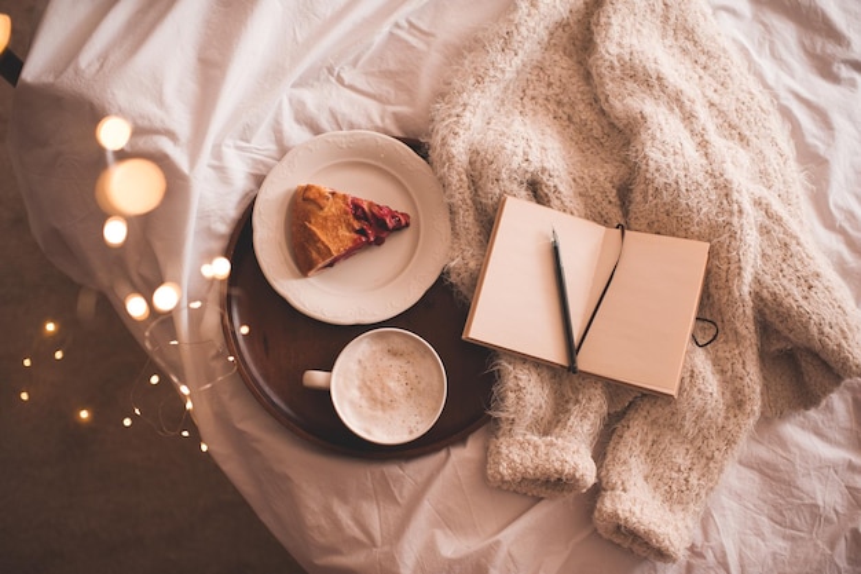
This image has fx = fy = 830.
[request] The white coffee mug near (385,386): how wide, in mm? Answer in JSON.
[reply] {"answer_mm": 112}
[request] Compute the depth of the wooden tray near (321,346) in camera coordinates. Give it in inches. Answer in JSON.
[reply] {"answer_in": 32.7}
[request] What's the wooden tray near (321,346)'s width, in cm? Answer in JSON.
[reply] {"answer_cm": 27.6}
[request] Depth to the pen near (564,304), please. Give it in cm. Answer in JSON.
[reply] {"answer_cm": 83.9}
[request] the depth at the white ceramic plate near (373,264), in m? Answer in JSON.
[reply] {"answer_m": 0.866}
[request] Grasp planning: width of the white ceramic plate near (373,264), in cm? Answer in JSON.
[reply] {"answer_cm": 20.0}
